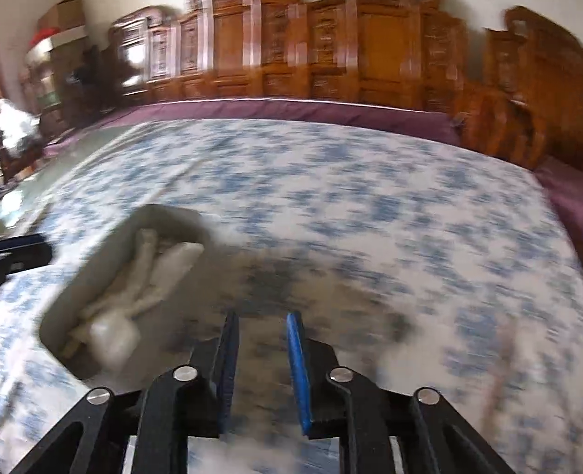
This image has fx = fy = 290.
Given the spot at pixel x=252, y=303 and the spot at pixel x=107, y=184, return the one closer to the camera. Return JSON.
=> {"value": "spot at pixel x=252, y=303"}
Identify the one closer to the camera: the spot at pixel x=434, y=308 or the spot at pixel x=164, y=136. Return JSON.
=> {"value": "spot at pixel x=434, y=308"}
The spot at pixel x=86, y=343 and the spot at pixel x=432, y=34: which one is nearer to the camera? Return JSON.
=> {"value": "spot at pixel x=86, y=343"}
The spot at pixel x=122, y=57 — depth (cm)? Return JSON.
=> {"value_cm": 133.5}
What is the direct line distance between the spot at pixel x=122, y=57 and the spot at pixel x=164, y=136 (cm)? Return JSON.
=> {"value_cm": 138.5}
